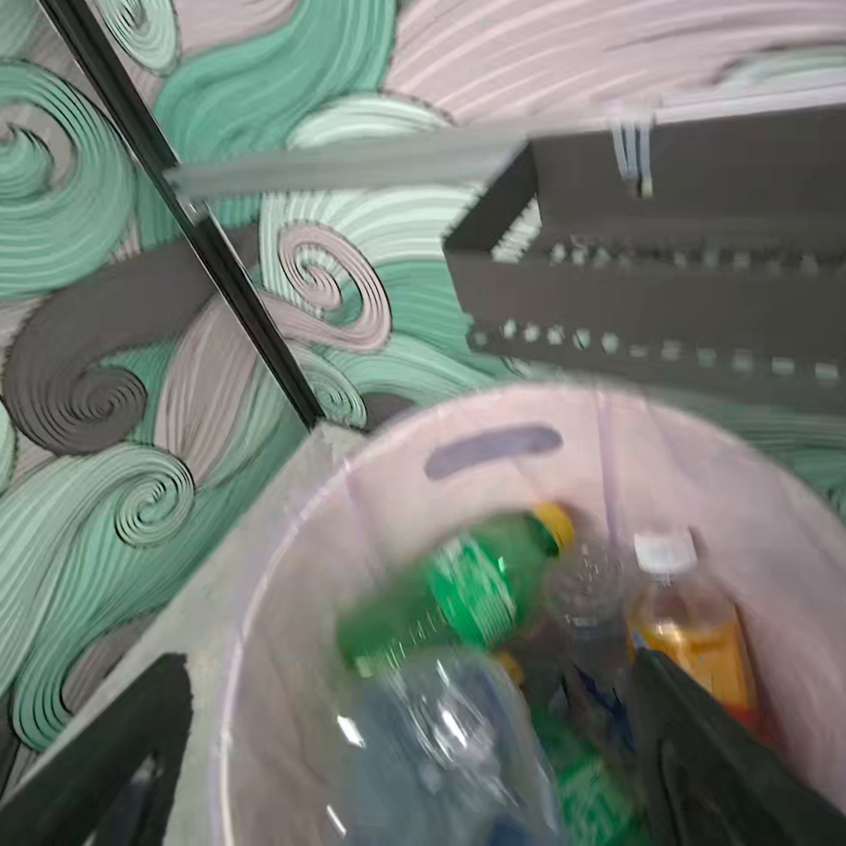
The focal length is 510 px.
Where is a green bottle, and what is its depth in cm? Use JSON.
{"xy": [458, 599], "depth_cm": 31.7}
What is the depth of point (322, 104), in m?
0.435
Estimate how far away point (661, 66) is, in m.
0.281
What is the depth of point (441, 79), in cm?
36.1
